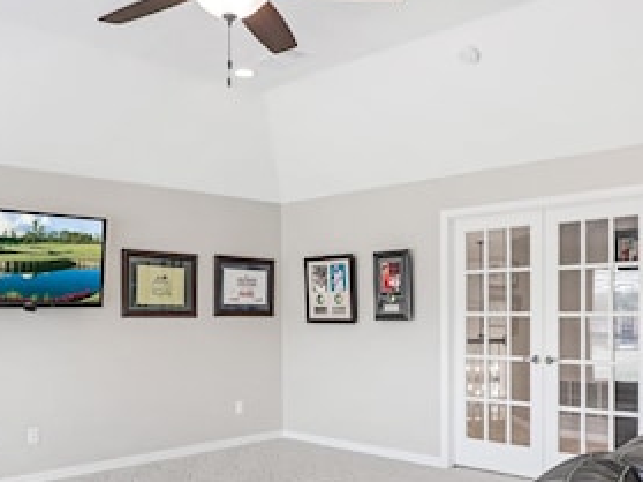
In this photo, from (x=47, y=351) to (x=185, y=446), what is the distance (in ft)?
4.79

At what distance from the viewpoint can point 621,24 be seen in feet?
12.9

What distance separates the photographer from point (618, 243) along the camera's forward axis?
4547mm

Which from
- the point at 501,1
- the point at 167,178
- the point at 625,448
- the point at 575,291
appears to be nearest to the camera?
the point at 625,448

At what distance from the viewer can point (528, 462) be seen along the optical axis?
4.86 m

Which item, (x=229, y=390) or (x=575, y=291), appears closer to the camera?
(x=575, y=291)

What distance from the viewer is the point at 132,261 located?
5638 millimetres

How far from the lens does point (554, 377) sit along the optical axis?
189 inches

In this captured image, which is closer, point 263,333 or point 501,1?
point 501,1

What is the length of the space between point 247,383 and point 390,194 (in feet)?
7.24

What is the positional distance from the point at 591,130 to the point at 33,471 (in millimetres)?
4642

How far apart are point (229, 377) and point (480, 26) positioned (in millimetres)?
3666

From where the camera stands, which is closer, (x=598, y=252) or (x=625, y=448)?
(x=625, y=448)

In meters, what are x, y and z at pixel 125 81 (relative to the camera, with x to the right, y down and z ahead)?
(-1.37, -1.09, 5.05)

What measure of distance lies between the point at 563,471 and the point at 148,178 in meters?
4.77

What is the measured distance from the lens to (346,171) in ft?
19.9

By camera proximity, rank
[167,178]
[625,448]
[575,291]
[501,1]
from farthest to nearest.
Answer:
[167,178]
[575,291]
[501,1]
[625,448]

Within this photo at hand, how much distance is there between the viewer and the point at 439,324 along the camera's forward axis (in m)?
5.46

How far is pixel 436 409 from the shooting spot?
17.7ft

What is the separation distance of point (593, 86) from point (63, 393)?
4.33 metres

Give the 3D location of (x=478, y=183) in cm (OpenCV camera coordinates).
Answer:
(122, -42, 529)

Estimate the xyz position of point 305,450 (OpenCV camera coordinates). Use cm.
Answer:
(-14, 190, 592)

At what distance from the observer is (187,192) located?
6.05 metres
